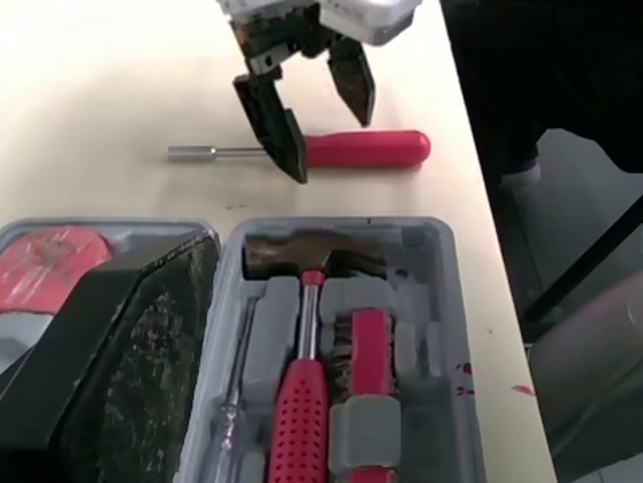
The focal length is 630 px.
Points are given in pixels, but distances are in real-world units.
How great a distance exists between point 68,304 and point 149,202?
0.334m

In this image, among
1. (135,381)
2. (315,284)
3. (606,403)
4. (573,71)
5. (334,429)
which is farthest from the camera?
(573,71)

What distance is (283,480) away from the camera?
0.240 metres

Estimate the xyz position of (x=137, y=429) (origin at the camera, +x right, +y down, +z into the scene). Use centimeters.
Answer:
(-2.0, 2.1, 7.3)

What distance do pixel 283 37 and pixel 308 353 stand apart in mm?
169

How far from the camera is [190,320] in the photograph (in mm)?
91

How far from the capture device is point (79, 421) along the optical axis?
6.2 centimetres

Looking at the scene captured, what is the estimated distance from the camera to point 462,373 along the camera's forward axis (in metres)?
0.263

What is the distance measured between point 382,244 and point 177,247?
0.248m

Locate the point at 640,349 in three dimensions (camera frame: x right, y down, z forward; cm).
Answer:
(20.0, 6.8, 38.4)

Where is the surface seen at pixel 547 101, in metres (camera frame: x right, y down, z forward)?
(0.336, -0.206, 0.897)

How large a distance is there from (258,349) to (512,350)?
0.117m

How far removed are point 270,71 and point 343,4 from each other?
65 mm

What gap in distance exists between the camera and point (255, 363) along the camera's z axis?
27.9cm

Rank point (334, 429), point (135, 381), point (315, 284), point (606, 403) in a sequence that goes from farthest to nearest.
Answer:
point (606, 403)
point (315, 284)
point (334, 429)
point (135, 381)

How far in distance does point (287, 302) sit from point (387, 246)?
0.063 metres

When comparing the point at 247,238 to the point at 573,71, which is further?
the point at 573,71

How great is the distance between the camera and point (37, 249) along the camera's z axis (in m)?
0.340

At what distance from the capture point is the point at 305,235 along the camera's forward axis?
0.329 m

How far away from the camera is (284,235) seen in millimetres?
330

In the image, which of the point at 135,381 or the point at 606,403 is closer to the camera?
the point at 135,381

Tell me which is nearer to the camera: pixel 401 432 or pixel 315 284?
pixel 401 432

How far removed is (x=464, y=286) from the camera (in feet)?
1.065
